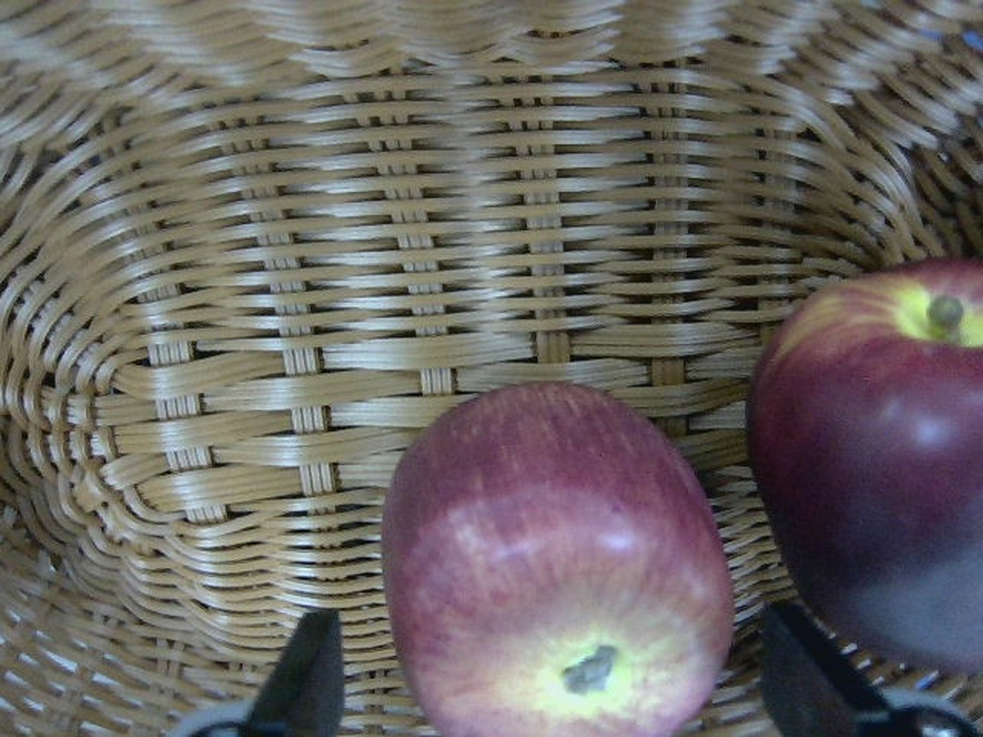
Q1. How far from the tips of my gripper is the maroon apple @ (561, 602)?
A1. 3.3 centimeters

